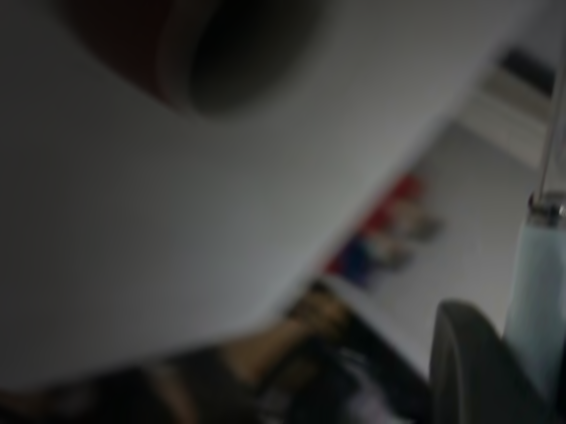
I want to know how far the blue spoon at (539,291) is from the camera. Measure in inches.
3.9

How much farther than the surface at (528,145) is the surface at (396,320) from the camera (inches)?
15.0

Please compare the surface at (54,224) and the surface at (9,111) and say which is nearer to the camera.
surface at (9,111)

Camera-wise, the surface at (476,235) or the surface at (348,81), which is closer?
surface at (348,81)

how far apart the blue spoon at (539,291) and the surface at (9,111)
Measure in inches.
10.0

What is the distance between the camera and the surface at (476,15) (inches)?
23.6

